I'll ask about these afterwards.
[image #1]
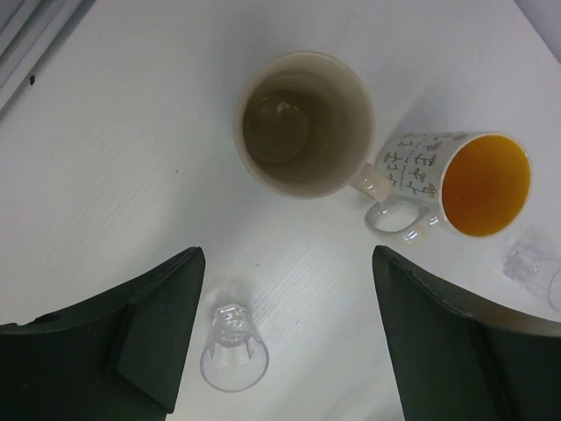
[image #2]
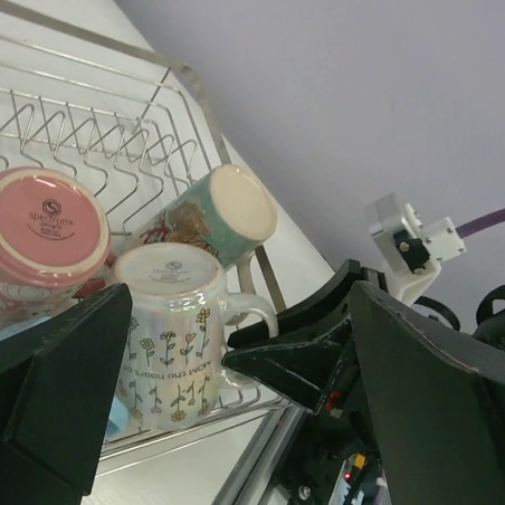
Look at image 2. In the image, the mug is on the left.
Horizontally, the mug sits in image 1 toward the right.
